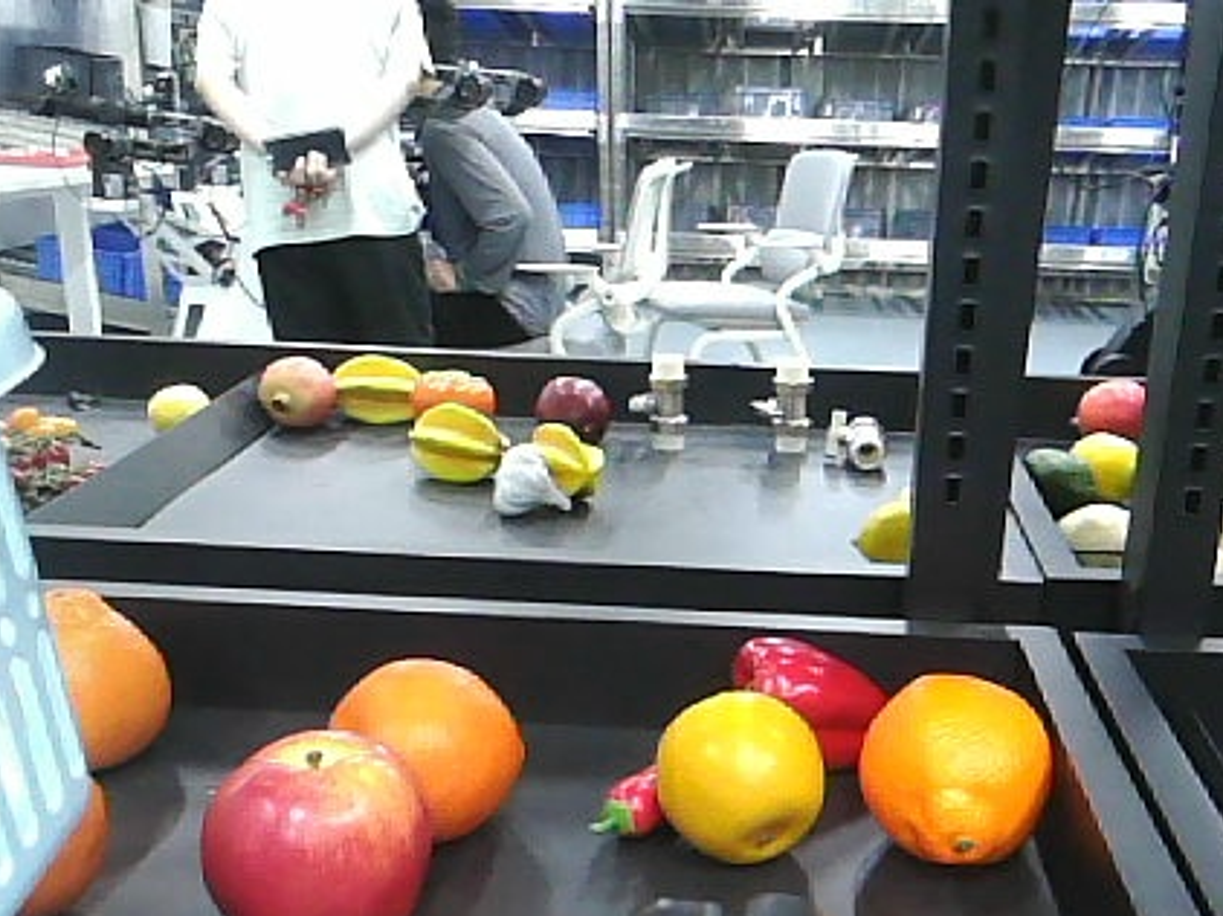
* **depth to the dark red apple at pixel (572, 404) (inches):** 57.5
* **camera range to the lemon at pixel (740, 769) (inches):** 26.6
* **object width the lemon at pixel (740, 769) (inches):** 3.2
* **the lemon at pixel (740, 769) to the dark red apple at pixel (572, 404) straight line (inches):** 33.9
